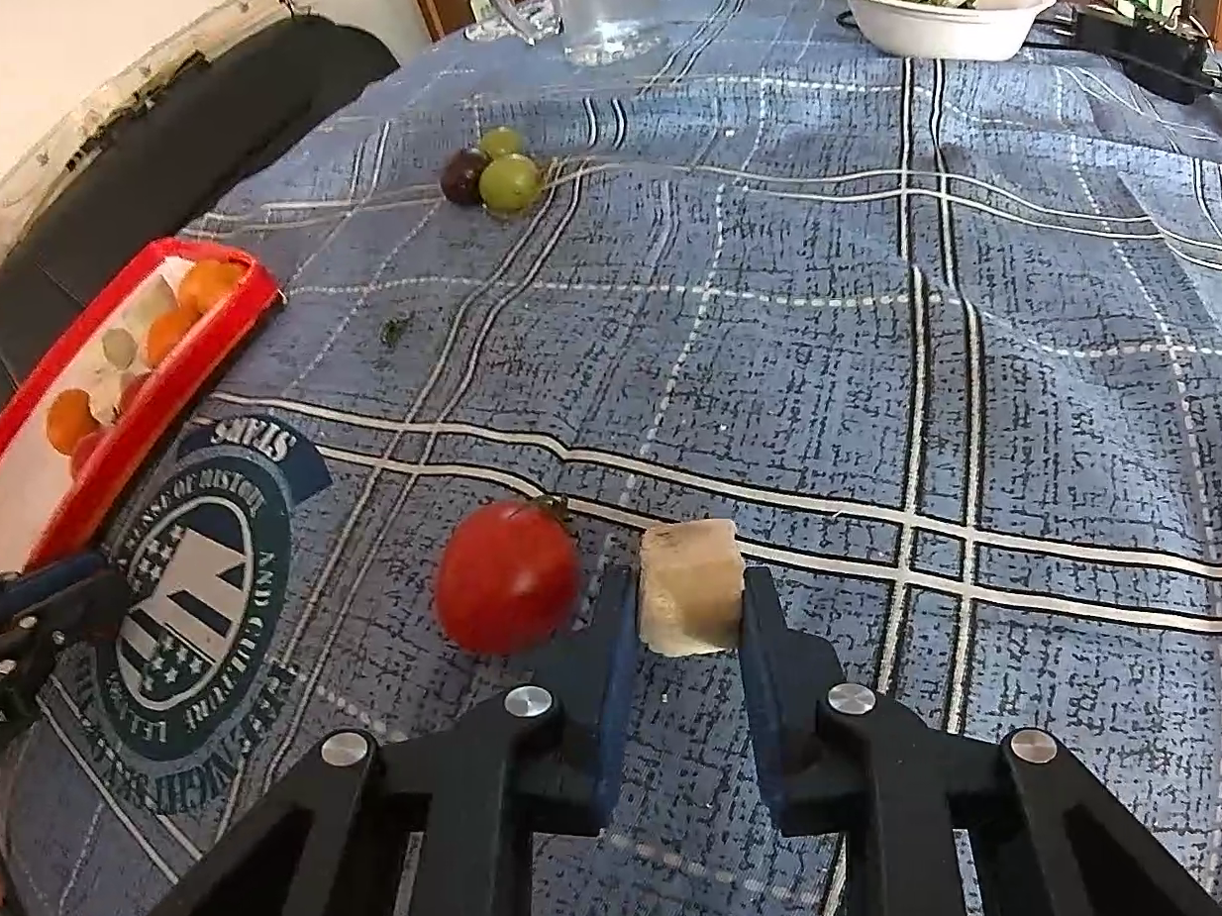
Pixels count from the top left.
### Determine the distance from the red tomato at 509,566 to the pale chunk at 691,566. No need to be exact. Spell it out.
thirty-seven millimetres

### How far should the jaws open to grab the pale chunk? No need to be exact. Spell it out.
twenty millimetres

### Estimate how far from the lens the red tomato at 509,566 is. No need to be exact. Spell it out.
one hundred seventeen millimetres

